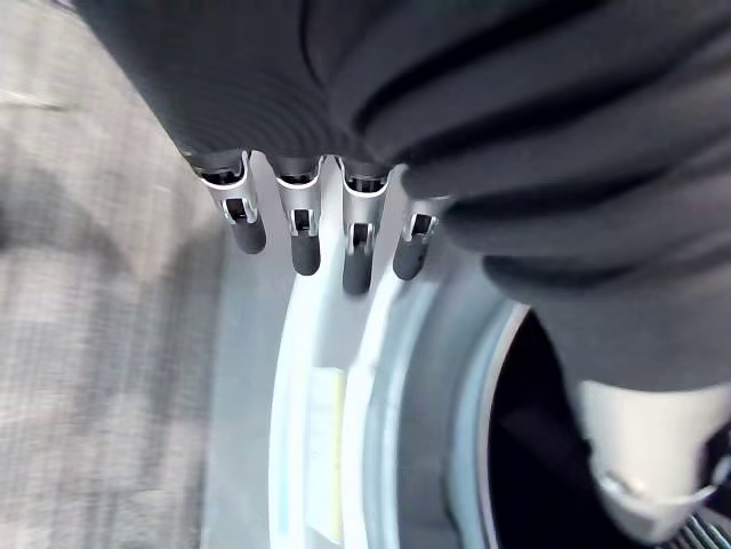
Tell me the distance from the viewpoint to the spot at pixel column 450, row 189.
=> about 6.8 cm
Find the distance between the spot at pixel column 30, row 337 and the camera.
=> about 31.8 cm
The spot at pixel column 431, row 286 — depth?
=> about 20.2 cm
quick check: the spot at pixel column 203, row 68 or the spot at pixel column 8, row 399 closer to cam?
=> the spot at pixel column 203, row 68
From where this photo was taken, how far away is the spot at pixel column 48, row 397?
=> about 32.1 cm
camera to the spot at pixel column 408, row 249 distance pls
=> about 14.8 cm
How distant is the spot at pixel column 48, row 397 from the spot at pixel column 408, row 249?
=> about 38.5 cm
